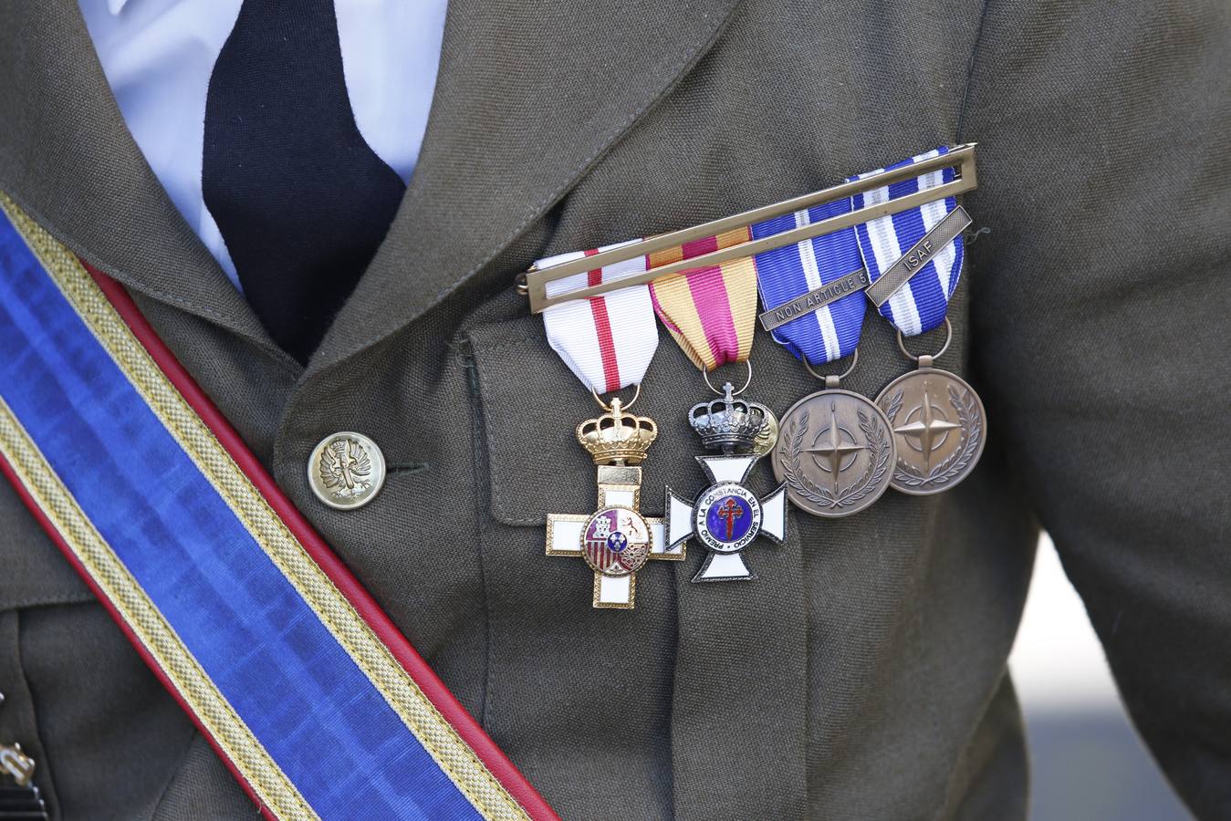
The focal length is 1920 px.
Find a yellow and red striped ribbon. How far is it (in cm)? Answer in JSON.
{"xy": [708, 302], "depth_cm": 56.4}
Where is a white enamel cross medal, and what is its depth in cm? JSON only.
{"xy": [616, 511], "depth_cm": 55.4}
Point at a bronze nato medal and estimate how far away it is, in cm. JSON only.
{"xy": [933, 426], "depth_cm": 57.4}
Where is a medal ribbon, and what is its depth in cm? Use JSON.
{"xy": [900, 238], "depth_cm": 56.9}
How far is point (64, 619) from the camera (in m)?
0.616
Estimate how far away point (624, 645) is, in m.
0.575
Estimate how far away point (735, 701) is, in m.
0.578
